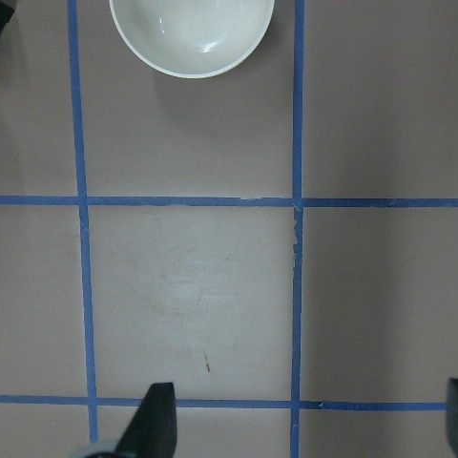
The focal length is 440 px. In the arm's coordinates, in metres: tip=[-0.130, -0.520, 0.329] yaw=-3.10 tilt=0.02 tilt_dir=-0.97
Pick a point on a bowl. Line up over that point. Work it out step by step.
Bowl: pixel (187, 38)
Spot straight below the gripper: (290, 252)
Offset right in the image ≈ -0.104 m
Offset up in the image ≈ 0.234 m
Image right, in the arm's axes = (cos(yaw), sin(yaw)) = (cos(-3.10), sin(-3.10)) = (-0.999, -0.042)
Image up, in the arm's axes = (-sin(yaw), cos(yaw)) = (0.042, -0.999)
Move = offset right · image right + offset up · image up = -0.104 · (-0.999, -0.042) + 0.234 · (0.042, -0.999) = (0.114, -0.229) m
Target = tip + move = (-0.130, -0.520) + (0.114, -0.229) = (-0.016, -0.749) m
Distance to move = √(0.114² + (-0.229)²) = 0.256 m
Lined up to begin with (within 0.02 m)? 0.256 ≥ 0.02, so no
